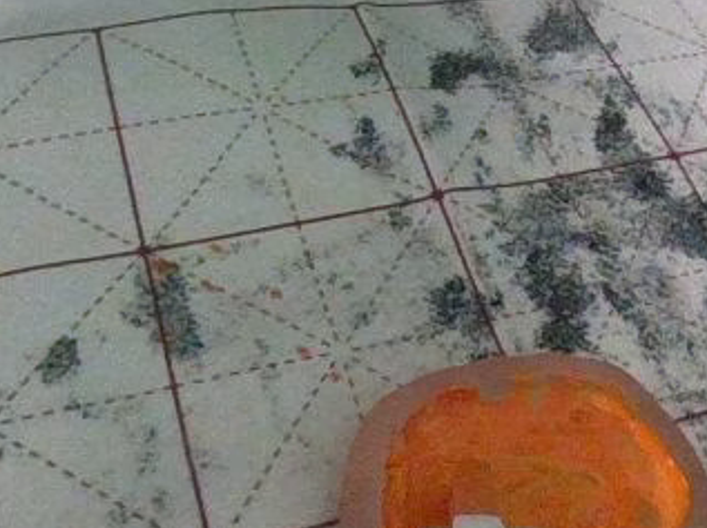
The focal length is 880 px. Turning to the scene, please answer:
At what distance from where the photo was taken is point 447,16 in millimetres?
358

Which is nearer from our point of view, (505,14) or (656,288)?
(656,288)

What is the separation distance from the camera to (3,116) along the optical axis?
0.305 m

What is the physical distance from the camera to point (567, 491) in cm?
23.0

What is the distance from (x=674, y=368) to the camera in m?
0.272

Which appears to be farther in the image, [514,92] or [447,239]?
[514,92]

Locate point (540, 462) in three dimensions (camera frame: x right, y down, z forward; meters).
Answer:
(0.051, 0.054, 0.235)

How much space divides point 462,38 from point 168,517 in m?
0.217

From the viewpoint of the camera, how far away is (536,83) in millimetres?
341

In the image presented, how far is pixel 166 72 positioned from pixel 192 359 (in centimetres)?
11.7

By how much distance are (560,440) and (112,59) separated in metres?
0.206

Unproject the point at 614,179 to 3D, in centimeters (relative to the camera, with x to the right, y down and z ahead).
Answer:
(9.6, -3.1, 31.6)

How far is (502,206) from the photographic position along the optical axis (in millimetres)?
303

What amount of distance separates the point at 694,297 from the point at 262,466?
15.4 cm

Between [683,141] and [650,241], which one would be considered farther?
[683,141]

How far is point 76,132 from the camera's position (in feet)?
0.997

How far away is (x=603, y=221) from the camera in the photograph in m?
0.304

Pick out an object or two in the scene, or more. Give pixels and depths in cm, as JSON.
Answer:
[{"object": "dish", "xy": [380, 511], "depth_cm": 22.0}]
